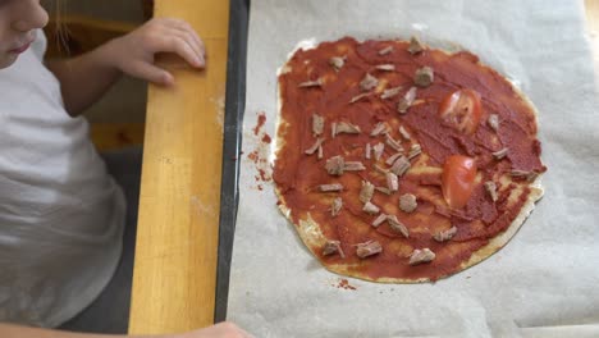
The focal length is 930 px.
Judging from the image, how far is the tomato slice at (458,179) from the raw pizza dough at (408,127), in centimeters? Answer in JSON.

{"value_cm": 8.8}

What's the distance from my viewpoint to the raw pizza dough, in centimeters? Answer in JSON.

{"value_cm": 101.5}

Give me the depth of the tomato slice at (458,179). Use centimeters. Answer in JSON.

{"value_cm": 96.6}

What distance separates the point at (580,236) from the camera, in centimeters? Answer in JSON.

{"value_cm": 93.5}

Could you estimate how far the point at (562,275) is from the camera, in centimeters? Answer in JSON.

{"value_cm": 90.9}

